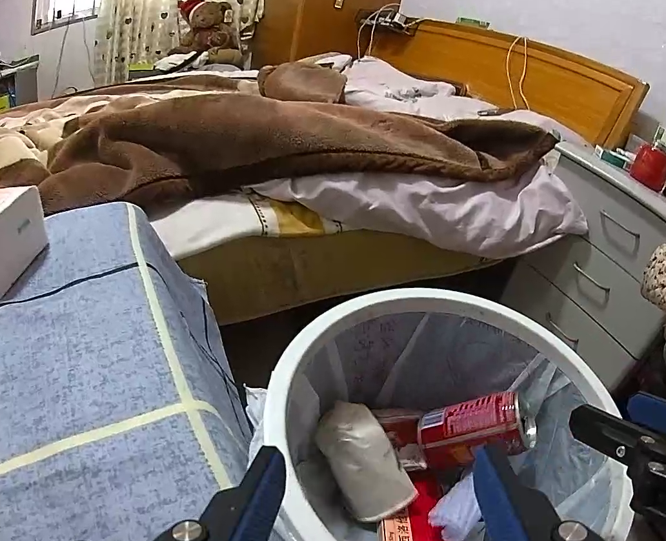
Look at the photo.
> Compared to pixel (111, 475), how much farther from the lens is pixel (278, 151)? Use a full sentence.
Subtracting the depth of pixel (111, 475) from that of pixel (278, 151) gives 46.1 cm.
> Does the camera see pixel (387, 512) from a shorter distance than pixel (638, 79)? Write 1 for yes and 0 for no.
1
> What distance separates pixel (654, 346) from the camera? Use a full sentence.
Relative to the camera, pixel (654, 346) sits at a depth of 57.1 cm.
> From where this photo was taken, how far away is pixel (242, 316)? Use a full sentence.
Pixel (242, 316) lies at roughly 64.8 cm from the camera.
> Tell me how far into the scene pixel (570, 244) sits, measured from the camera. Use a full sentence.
Pixel (570, 244) is at a depth of 73.6 cm.
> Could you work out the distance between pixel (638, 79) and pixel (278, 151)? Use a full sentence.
Going straight from pixel (638, 79) to pixel (278, 151) covers 101.1 cm.
